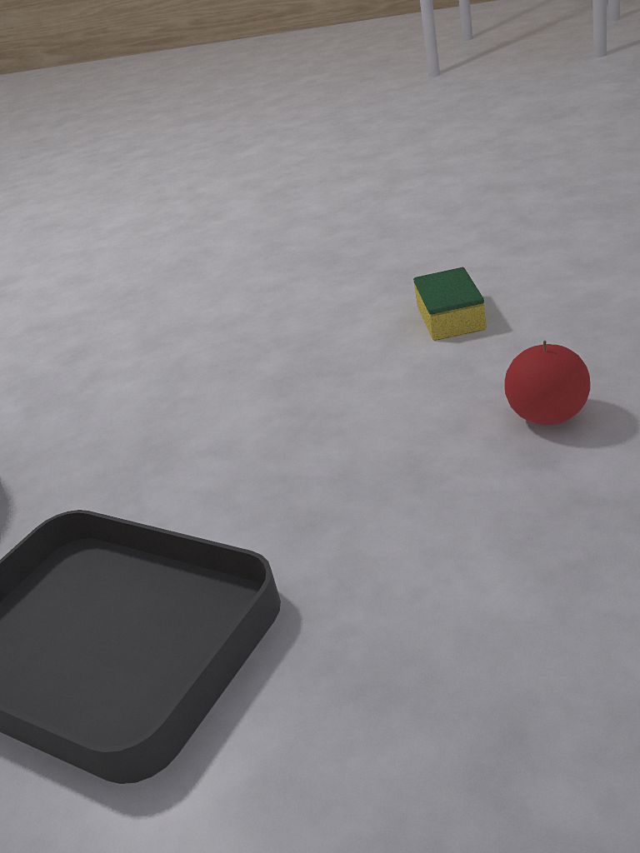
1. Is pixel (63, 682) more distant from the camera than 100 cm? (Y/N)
N
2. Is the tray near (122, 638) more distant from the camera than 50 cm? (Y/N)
Y
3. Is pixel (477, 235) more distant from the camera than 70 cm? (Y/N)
Y
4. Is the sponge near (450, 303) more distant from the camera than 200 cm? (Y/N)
N
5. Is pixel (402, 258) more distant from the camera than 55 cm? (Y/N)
Y
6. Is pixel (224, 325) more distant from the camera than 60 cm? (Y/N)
Y
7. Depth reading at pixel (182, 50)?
The depth is 317.6 cm.
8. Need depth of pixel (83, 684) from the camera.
62.2 cm.
